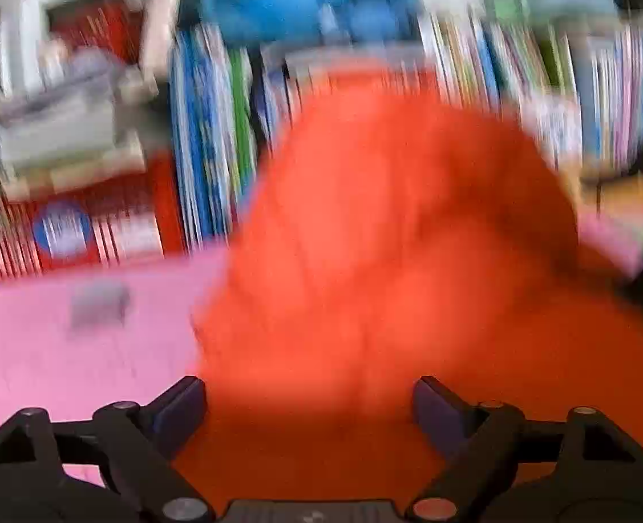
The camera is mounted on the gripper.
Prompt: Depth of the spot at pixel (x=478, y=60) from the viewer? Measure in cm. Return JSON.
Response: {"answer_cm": 55.1}

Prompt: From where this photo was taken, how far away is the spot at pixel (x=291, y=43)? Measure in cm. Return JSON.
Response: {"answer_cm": 50.2}

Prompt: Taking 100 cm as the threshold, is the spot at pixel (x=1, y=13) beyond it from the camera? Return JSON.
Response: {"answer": false}

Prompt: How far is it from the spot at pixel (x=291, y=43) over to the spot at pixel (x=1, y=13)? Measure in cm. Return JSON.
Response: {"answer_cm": 59.5}

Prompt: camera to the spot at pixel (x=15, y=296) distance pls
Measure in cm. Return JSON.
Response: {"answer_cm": 50.9}

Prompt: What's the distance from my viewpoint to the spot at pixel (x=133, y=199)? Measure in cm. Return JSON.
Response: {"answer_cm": 49.9}

